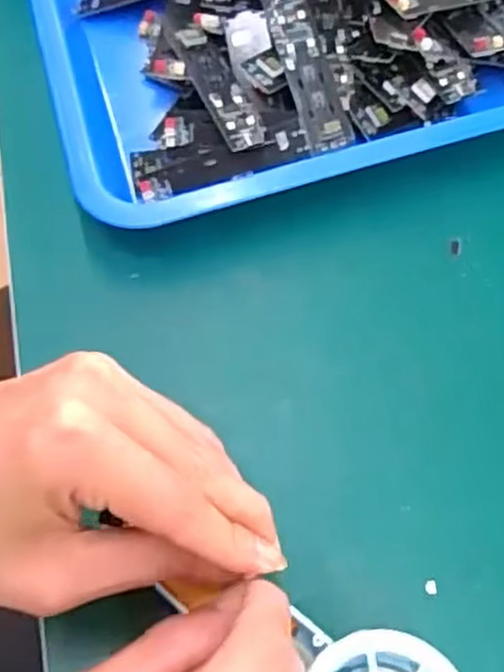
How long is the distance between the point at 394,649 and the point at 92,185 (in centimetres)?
24.6

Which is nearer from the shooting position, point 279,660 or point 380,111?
point 279,660

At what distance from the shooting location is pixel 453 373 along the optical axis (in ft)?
1.222

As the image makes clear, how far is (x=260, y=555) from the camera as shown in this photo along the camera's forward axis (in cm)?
24.8

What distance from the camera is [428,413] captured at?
1.198ft

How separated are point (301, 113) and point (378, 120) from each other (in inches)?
1.82

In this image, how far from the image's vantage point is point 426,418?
365 mm

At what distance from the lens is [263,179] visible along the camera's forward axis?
363 millimetres

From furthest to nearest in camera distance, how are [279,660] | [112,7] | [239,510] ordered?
[112,7]
[239,510]
[279,660]

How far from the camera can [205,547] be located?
235mm

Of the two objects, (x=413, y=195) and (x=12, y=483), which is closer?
(x=12, y=483)

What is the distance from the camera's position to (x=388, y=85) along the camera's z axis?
38.7 cm

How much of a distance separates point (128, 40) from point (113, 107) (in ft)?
0.181

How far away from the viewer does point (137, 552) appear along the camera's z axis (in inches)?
9.71

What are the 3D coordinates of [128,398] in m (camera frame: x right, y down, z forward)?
(-0.037, 0.019, 0.234)

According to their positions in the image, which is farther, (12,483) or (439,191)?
(439,191)

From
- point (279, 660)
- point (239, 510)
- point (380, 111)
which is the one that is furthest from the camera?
point (380, 111)

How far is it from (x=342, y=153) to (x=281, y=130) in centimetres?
3.4

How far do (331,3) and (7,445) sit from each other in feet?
0.946

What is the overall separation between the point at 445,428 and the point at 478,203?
0.410ft

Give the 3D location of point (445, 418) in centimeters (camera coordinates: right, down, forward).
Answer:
(9.5, 4.0, 36.4)

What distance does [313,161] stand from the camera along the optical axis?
36.5 centimetres

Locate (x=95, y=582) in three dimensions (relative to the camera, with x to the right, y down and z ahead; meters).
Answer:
(-0.047, 0.075, 0.241)
